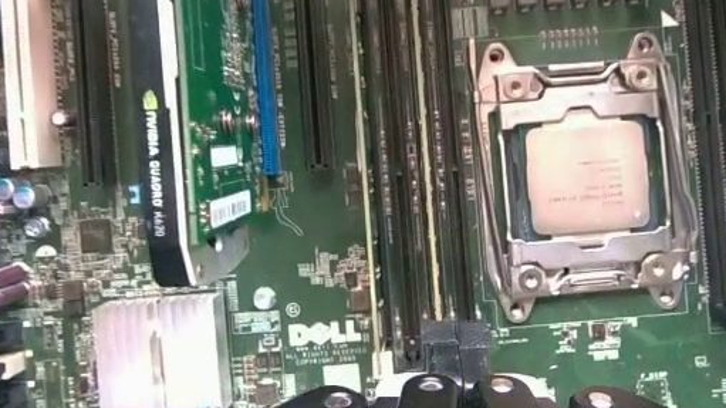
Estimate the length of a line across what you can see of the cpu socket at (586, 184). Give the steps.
Physical span ≈ 8.3 cm
Opposite edges: (578, 64), (594, 292)
Span in pixels = sqrt((594 - 578)^2 + (292 - 64)^2) = 229 px
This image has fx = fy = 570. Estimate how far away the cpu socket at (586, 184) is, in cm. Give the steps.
Depth = focal length * physical span / span in pixels = 570 * 8.3 / 229 = 20.7 cm
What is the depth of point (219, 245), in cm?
16.3
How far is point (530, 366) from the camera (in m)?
0.21
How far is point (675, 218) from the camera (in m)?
0.21
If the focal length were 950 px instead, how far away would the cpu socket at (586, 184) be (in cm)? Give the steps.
Depth = focal length * physical span / span in pixels = 950 * 8.3 / 229 = 34.4 cm
